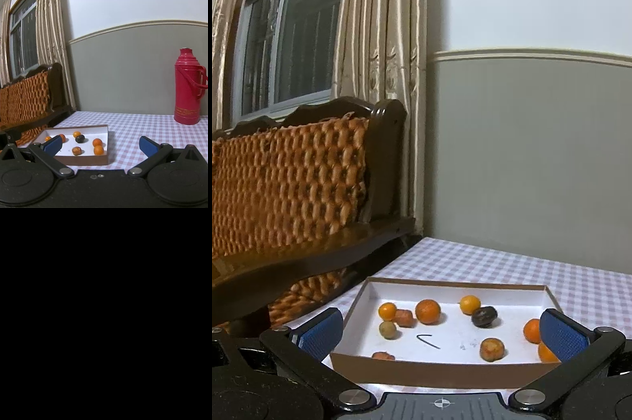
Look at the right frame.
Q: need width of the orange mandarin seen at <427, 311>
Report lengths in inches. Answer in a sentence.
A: Side to side, the width of the orange mandarin seen at <427, 311> is about 1.6 in.
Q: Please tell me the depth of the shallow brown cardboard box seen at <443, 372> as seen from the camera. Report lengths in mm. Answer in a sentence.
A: The shallow brown cardboard box seen at <443, 372> lies at roughly 335 mm from the camera.
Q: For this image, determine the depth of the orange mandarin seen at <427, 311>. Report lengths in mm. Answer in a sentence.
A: The depth of the orange mandarin seen at <427, 311> is 464 mm.
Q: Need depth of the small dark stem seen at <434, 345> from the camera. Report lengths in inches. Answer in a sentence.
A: The range from the camera to the small dark stem seen at <434, 345> is 16.8 in.
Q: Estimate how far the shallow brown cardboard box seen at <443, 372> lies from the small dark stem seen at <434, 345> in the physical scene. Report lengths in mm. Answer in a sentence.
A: A straight line from the small dark stem seen at <434, 345> to the shallow brown cardboard box seen at <443, 372> would be 92 mm long.
